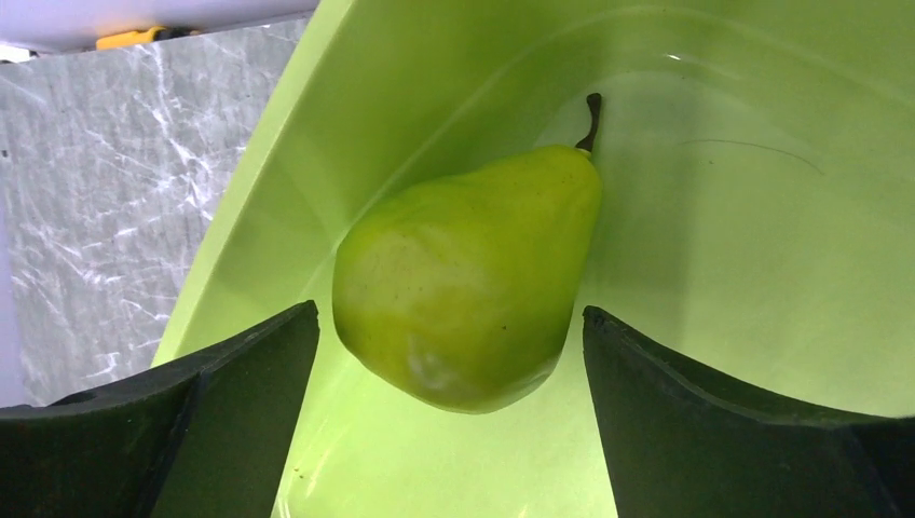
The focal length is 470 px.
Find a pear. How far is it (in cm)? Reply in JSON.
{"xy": [459, 267], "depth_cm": 11.8}
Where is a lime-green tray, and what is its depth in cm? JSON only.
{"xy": [751, 264], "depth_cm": 13.6}
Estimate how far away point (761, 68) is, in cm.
12.3
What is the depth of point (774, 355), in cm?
13.7
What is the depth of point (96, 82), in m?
0.289
